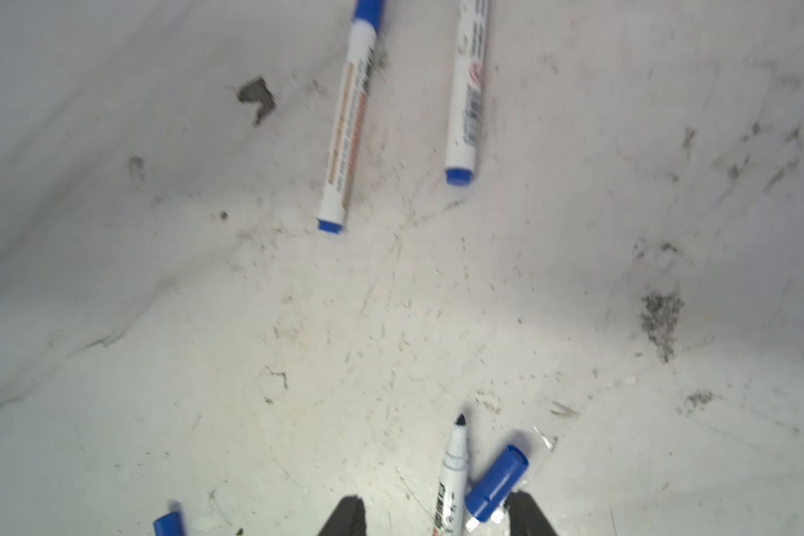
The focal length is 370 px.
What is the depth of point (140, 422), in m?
0.278
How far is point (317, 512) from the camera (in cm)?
22.1
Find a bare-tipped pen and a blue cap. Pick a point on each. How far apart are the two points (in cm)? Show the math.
Bare-tipped pen: at (446, 525), depth: about 17.9 cm
Blue cap: at (497, 484), depth: about 17.2 cm
Offset in the image plane: about 3.2 cm
Depth offset = 17.9 - 17.2 = 0.7 cm
Distance = sqrt(offset in the image plane^2 + depth offset^2) = sqrt(3.2^2 + 0.7^2) = 3.3 cm
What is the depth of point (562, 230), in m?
0.172
